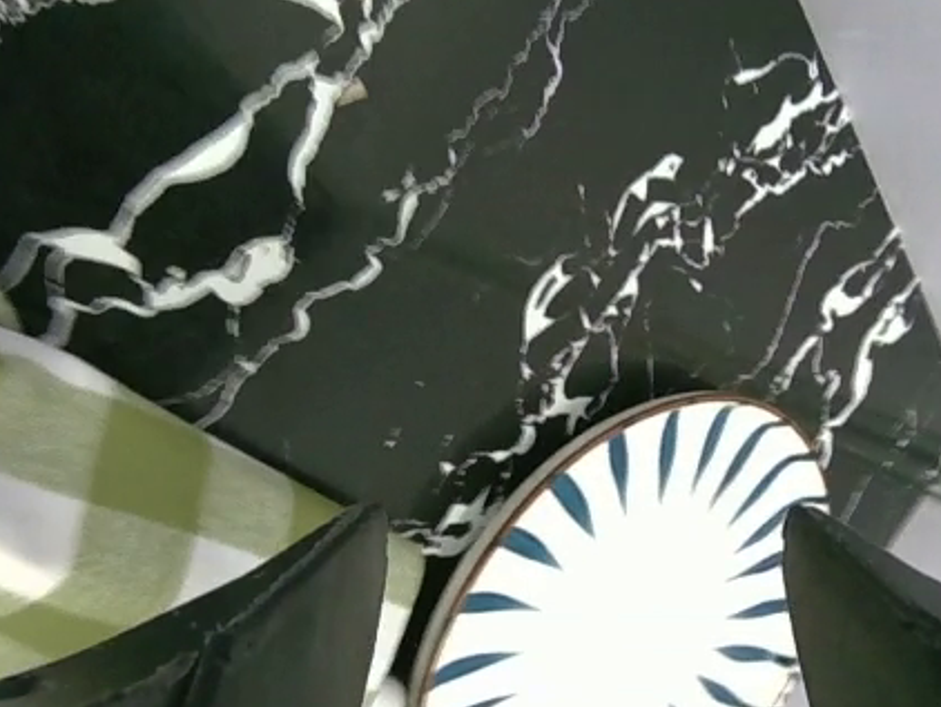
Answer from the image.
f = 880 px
Where does the plate seen at (609, 656) sit laterally compared with the fingertips (centimeters)? Reply in plain English.
Answer: Maybe 0.9 centimetres to the right.
Where does the fabric seen at (50, 511) sit laterally compared with the fingertips (centimeters)? Reply in plain English.
Answer: Maybe 10.2 centimetres to the left.
If the hand keeps moving straight where it points, how far until the fingertips are level with the plate seen at (609, 656) (centimeters)? Reply in plain English.
Answer: Approx. 6.4 centimetres.
